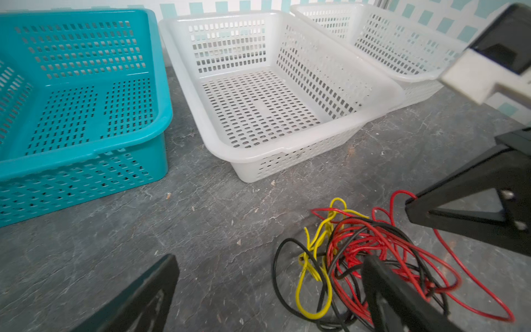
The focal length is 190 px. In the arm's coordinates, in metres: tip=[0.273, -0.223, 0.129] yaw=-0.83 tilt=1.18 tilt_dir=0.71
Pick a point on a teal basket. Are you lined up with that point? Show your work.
Teal basket: pixel (85, 106)
Going straight down, the gripper lands at: (258, 299)
Offset right in the image: about -0.315 m
Offset up in the image: about 0.262 m
Image right, in the arm's axes = (cos(yaw), sin(yaw)) = (cos(-0.83), sin(-0.83)) = (0.675, -0.738)
Image up, in the arm's axes = (-sin(yaw), cos(yaw)) = (0.738, 0.675)
Move = offset right * image right + offset up * image up = -0.315 * (0.675, -0.738) + 0.262 * (0.738, 0.675) = (-0.019, 0.409) m
New position = tip + move = (0.273, -0.223) + (-0.019, 0.409) = (0.254, 0.186) m
Distance to move = sqrt((-0.019)^2 + 0.409^2) = 0.409 m
Lined up (within 0.02 m)? 0.409 >= 0.02, so no
